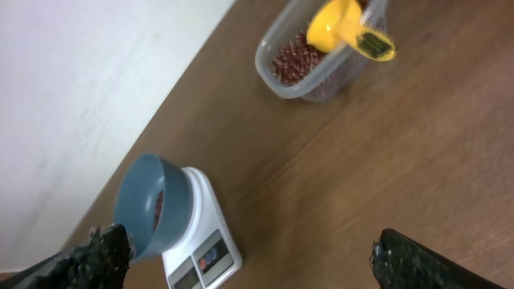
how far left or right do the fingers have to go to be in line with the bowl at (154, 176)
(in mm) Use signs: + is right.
-184
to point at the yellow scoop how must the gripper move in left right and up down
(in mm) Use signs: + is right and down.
(+84, -69)
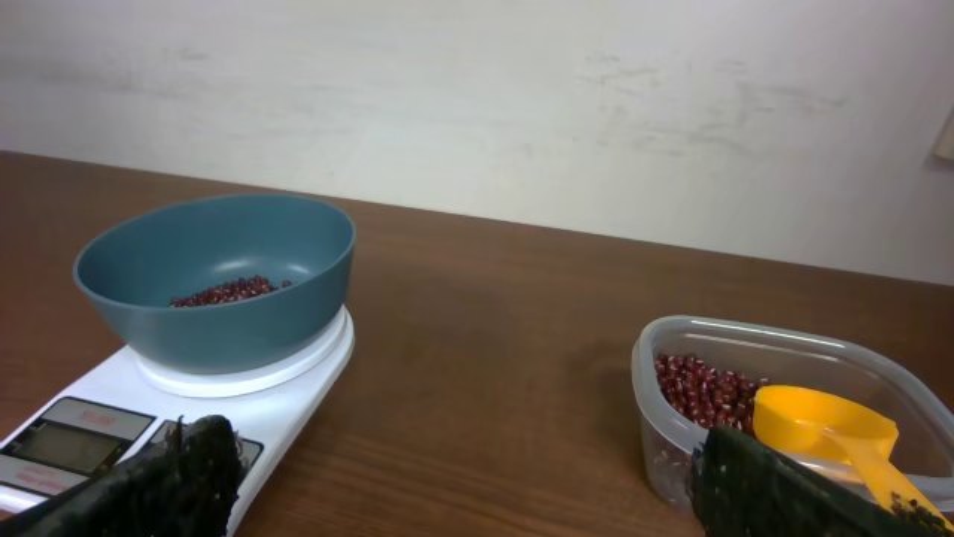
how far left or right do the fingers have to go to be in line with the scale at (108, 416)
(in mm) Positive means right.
-222
